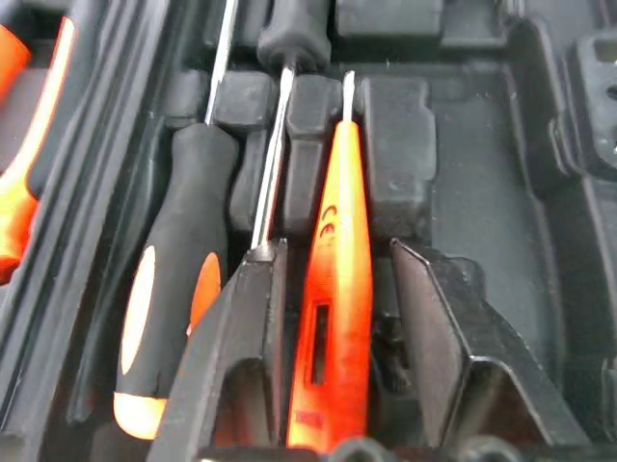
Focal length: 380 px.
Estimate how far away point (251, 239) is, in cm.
11.0
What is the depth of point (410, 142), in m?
0.108
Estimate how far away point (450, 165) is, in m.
0.123
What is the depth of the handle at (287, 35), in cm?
12.7
